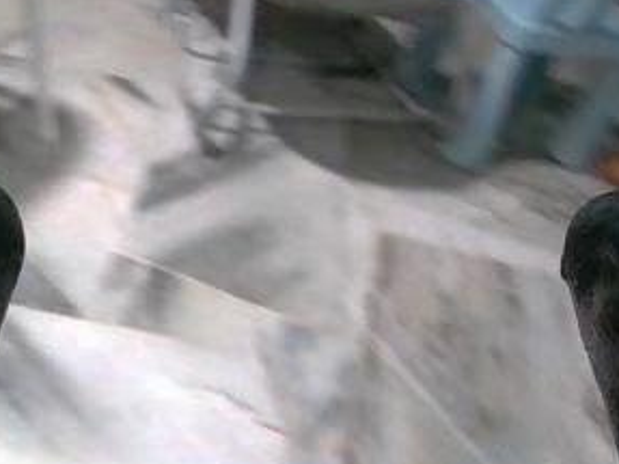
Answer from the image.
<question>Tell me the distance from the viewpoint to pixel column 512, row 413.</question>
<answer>Approx. 118.5 cm</answer>
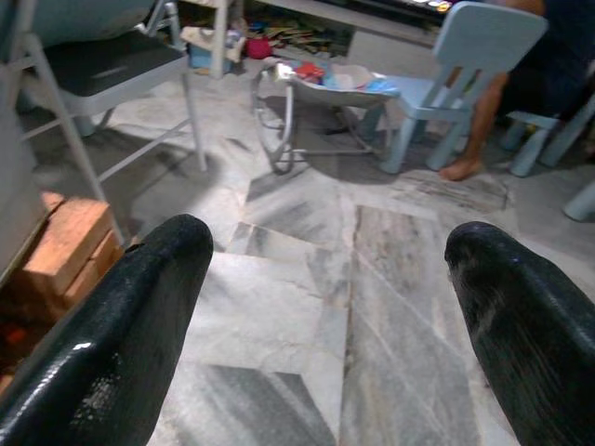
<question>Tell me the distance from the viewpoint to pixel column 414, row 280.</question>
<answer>Approx. 112.8 cm</answer>
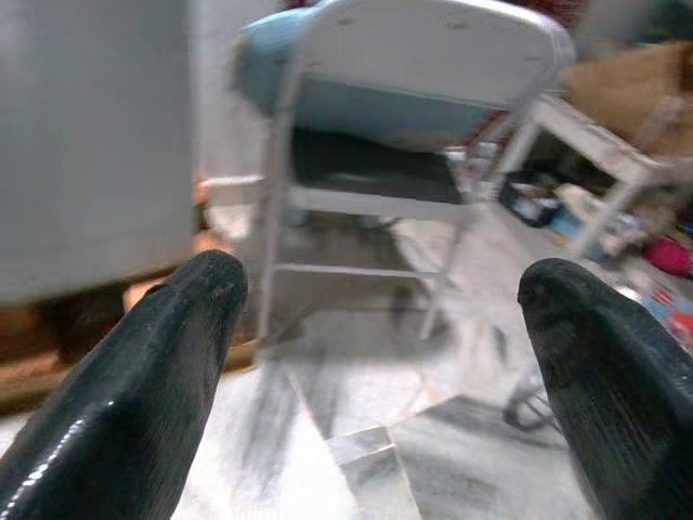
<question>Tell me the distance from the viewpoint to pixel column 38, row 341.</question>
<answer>Approx. 80.8 cm</answer>
